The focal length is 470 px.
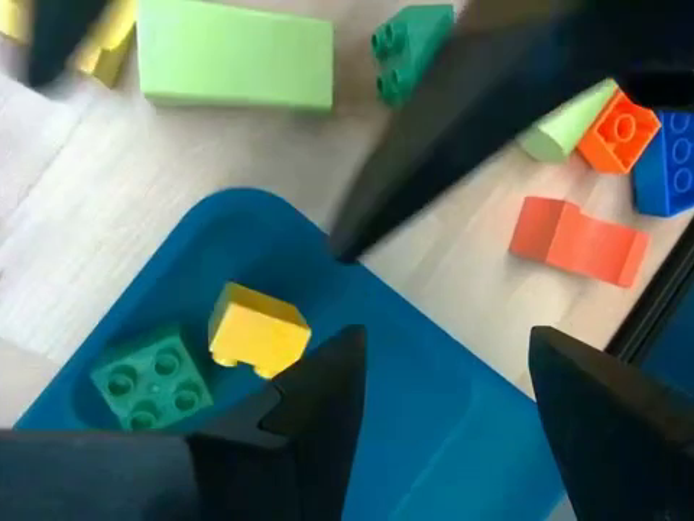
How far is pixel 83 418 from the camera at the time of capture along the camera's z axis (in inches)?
7.56

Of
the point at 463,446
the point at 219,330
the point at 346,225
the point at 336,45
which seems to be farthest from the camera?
the point at 463,446

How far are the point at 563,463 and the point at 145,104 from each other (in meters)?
0.17

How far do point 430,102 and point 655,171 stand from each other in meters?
0.20

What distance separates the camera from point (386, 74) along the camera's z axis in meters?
0.19

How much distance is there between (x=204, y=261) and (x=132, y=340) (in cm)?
4.0

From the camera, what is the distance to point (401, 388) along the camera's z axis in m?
0.23

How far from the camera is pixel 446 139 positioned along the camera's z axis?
75 mm

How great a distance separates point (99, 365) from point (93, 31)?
0.14 m

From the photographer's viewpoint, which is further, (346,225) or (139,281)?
(139,281)

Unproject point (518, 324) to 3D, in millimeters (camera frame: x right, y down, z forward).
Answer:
(94, 35, 247)

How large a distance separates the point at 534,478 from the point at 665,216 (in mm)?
172

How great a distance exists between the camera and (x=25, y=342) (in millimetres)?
181

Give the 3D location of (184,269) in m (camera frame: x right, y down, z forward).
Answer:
(-0.064, 0.004, 0.192)

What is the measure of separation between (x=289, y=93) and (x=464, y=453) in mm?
208

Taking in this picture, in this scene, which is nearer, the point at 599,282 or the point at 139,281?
the point at 139,281

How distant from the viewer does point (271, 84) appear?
157 millimetres

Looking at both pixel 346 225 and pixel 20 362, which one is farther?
pixel 20 362

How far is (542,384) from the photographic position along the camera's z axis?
90 millimetres

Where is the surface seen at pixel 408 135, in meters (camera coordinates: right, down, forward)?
(0.012, -0.023, 0.086)

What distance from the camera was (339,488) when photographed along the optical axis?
0.08 m

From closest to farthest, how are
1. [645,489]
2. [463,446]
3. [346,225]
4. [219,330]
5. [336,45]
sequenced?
[645,489] < [346,225] < [219,330] < [336,45] < [463,446]

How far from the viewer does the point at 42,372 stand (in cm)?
18.5
